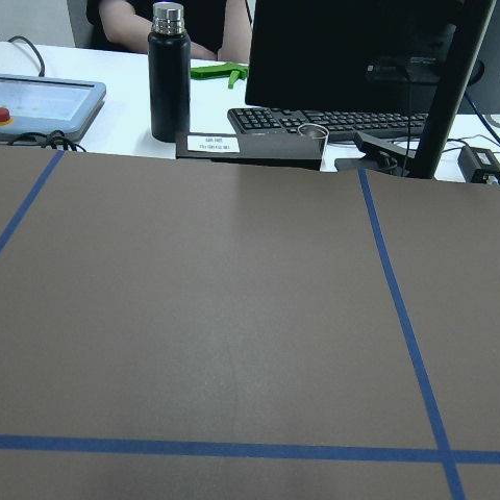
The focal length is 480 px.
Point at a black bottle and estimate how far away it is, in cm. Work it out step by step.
Location: (167, 39)
Endpoints: (149, 72), (189, 72)
Size in pixels = 189 − 149 = 40 px
True size ≈ 6.4 cm
Distance = focal length × true size / size in pixels = 480 × 6.4 / 40 = 76.8 cm
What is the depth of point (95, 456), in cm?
32.6
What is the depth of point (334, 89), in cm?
70.7
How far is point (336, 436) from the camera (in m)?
0.356
